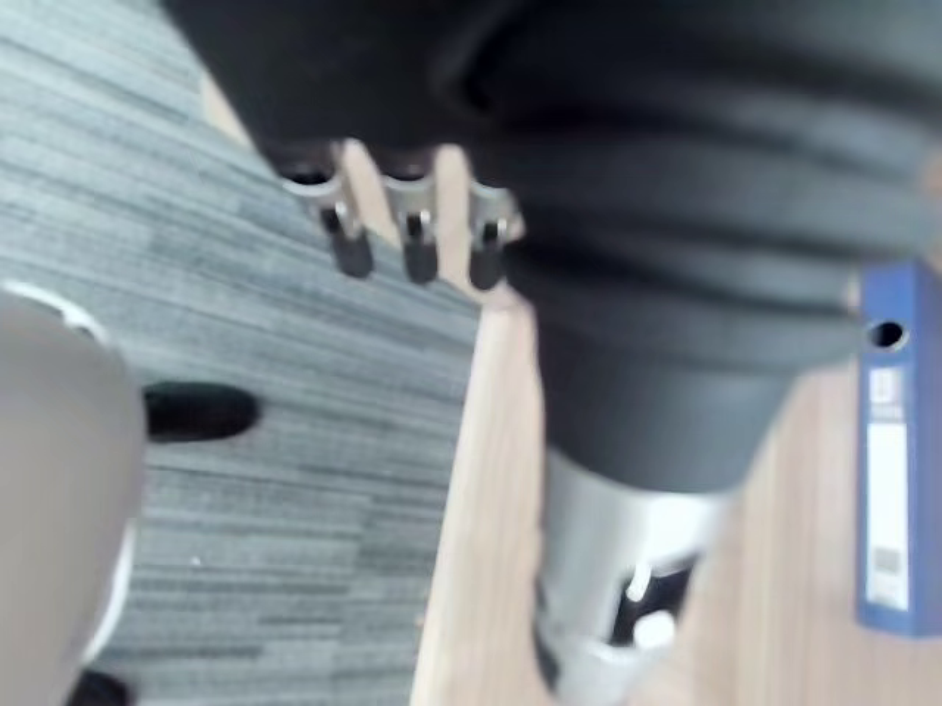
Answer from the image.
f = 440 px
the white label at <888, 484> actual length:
13.2 cm
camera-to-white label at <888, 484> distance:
33.1 cm
